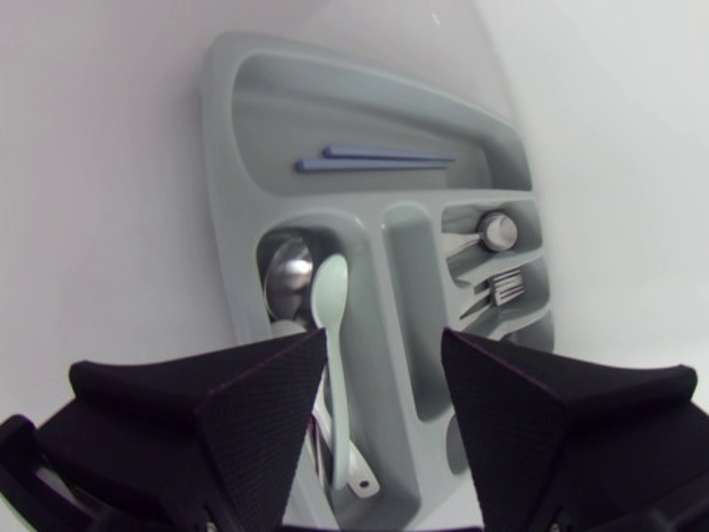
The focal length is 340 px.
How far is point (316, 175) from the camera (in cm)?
19.0
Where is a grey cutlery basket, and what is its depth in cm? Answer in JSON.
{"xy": [294, 98], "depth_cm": 17.4}
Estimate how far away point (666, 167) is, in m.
0.455
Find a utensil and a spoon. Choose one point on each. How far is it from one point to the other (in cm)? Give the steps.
Utensil: pixel (288, 278), depth ≈ 14.9 cm
Spoon: pixel (331, 282), depth ≈ 15.8 cm
Gap across the image ≈ 1.9 cm
Depth gap = 15.8 − 14.9 = 0.9 cm
Distance = √(gap across the image² + depth gap²) = √(1.9² + 0.9²) = 2.1 cm
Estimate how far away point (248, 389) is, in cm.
6.4
